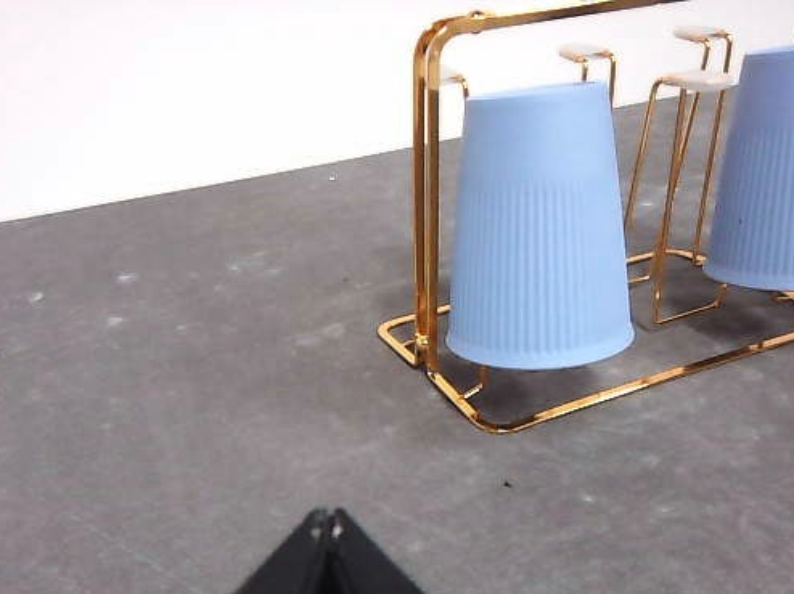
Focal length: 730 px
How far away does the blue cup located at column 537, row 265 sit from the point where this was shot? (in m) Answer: 0.293 m.
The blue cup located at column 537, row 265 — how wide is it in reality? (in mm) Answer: 67 mm.
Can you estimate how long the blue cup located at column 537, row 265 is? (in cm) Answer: 10.9 cm.
